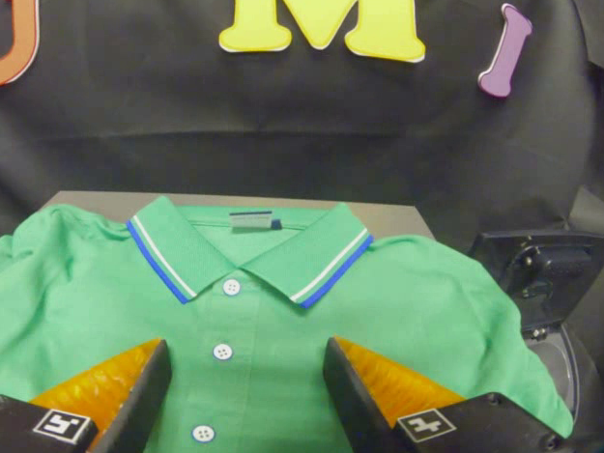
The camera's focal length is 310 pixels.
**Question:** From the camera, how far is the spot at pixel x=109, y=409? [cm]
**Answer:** 7.1 centimetres

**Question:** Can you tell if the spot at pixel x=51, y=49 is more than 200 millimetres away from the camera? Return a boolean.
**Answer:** true

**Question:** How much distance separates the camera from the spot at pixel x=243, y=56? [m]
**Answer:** 0.436 metres

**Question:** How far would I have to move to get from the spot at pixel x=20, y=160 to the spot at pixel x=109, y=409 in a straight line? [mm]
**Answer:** 715 millimetres

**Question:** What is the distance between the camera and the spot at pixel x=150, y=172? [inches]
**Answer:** 21.7 inches

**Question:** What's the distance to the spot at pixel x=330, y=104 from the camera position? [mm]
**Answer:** 525 millimetres

